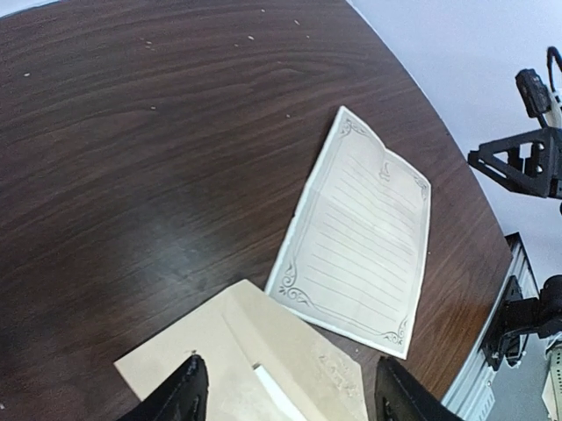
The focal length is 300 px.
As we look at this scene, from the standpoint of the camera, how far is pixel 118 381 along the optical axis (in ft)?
0.56

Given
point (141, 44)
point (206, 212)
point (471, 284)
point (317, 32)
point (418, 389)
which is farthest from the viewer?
point (317, 32)

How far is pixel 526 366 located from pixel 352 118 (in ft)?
1.94

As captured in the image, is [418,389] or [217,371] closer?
[418,389]

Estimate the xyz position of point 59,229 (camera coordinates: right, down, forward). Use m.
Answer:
(-0.180, 0.008, 0.185)

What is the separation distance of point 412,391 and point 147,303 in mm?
196

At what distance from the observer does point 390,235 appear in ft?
1.10

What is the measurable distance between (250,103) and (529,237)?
630mm

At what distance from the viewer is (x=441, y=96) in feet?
1.74

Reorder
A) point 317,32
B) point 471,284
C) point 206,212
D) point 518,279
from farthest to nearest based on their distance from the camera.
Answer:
point 518,279
point 317,32
point 471,284
point 206,212

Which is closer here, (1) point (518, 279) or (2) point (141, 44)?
(2) point (141, 44)

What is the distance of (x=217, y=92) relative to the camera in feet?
0.96

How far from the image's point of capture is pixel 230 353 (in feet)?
0.70

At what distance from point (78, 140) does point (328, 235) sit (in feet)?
0.84

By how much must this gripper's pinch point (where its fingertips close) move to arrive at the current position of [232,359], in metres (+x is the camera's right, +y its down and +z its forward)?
(-0.046, 0.058, 0.121)

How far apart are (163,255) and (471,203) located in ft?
1.61

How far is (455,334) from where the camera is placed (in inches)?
13.42

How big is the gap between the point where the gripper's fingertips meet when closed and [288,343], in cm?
14.5

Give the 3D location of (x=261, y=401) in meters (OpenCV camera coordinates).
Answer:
(-0.022, 0.149, 0.211)

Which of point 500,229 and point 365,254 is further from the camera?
point 500,229

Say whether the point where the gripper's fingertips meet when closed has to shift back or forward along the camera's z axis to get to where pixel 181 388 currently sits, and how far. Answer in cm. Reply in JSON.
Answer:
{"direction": "back", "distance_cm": 2.3}

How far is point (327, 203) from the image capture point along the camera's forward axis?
308 mm

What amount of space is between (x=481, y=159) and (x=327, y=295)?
200 mm

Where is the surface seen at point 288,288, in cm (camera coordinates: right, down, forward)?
(0.0, 6.1, 25.8)

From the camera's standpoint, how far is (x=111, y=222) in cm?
20.7

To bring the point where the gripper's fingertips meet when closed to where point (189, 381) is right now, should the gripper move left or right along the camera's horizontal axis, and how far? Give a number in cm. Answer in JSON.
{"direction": "left", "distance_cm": 3.1}

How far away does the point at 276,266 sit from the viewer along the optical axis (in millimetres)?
261
